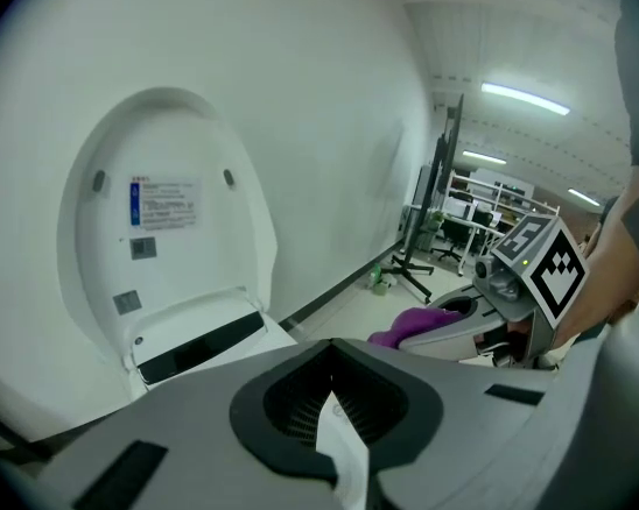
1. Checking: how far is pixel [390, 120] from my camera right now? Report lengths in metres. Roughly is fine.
1.16 metres.
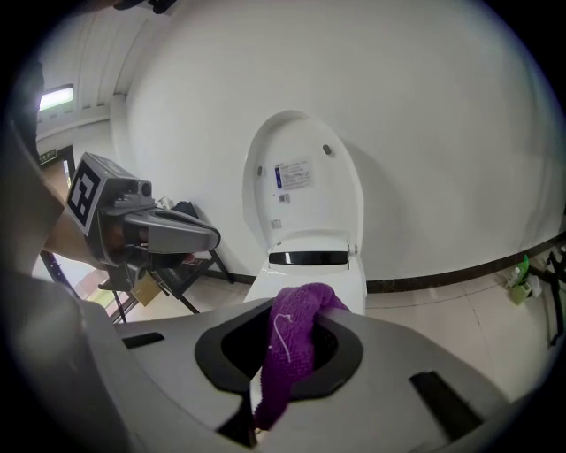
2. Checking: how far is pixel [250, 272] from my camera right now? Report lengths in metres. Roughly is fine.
1.03 metres.
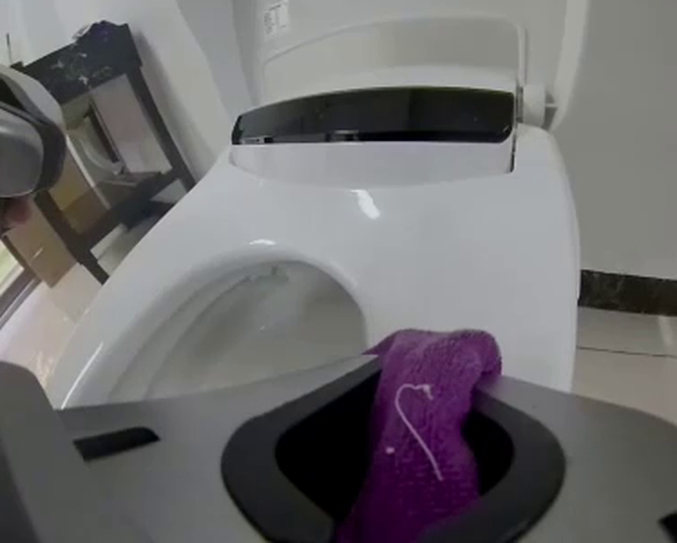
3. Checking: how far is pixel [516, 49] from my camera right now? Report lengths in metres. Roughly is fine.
0.14 metres.
